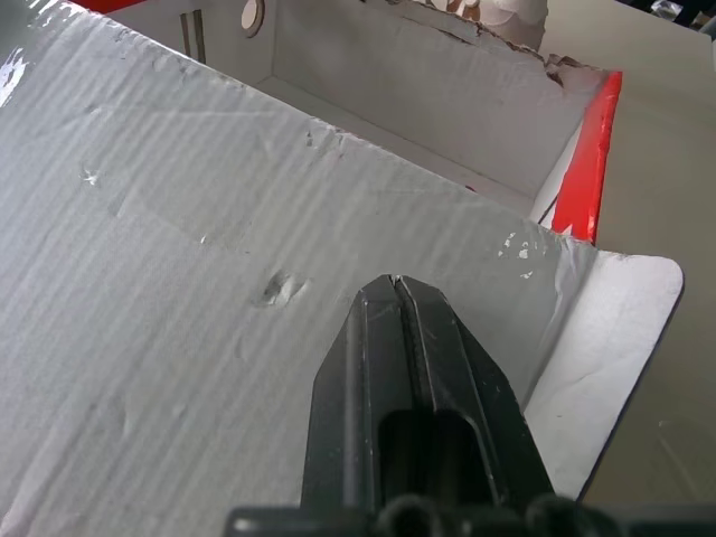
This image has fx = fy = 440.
### Would you say the point at column 133, row 115 lies more than 20cm from where the camera is? (Y/N)
N

### Work out how far the point at column 96, row 370 is from the camera's viewpoint.
The distance from the camera to the point at column 96, row 370 comes out to 9.5cm.

### As seen in the photo, which lies farther from the camera: the point at column 429, row 329 or the point at column 501, row 151?
In terms of distance to the camera, between the point at column 429, row 329 and the point at column 501, row 151 the larger belongs to the point at column 501, row 151.

### Range to the point at column 129, row 411?
Along the camera's viewing axis, the point at column 129, row 411 is 9.3cm out.

### At what distance from the camera does the point at column 322, row 338 appear?
The point at column 322, row 338 appears at a camera distance of 10.0cm.

### The point at column 212, row 317 is how far from the camera?
The point at column 212, row 317 has a depth from the camera of 10.0cm.

### How far is it from the point at column 429, row 329 over to the point at column 129, row 411?
The distance from the point at column 429, row 329 to the point at column 129, row 411 is 6.6cm.

